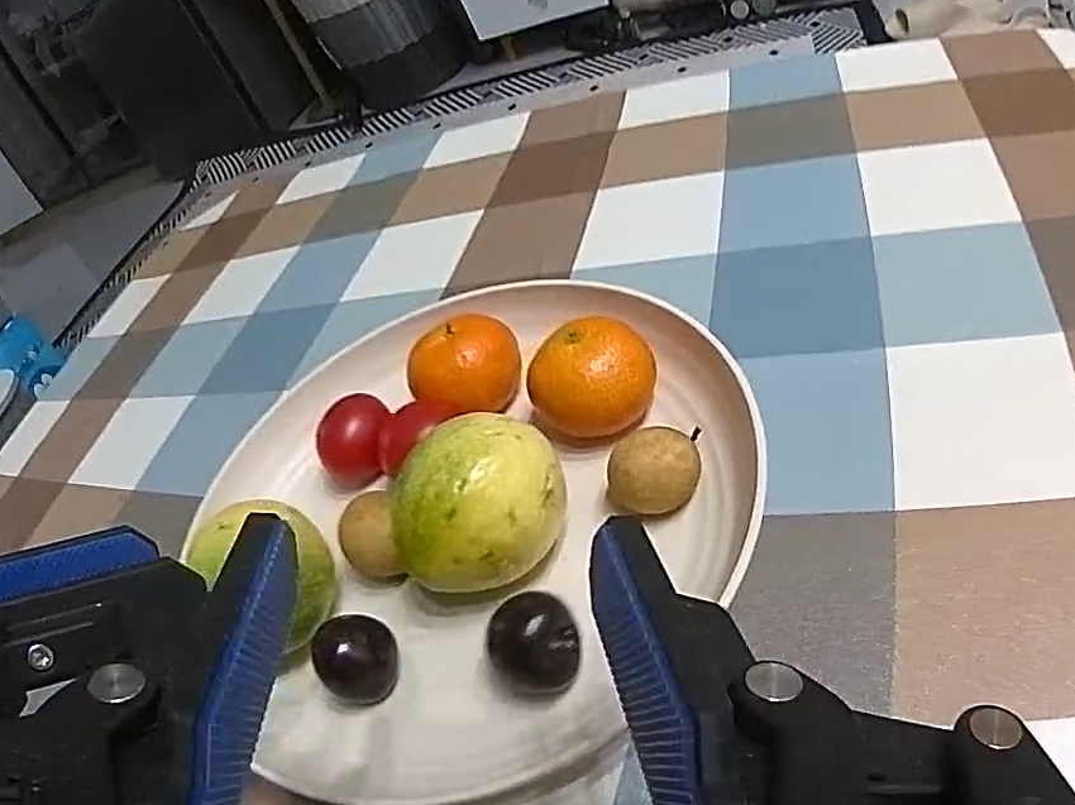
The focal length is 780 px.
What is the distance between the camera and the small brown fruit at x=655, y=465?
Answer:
20.9 centimetres
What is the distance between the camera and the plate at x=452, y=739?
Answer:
19.4 centimetres
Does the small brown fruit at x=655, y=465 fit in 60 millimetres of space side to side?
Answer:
yep
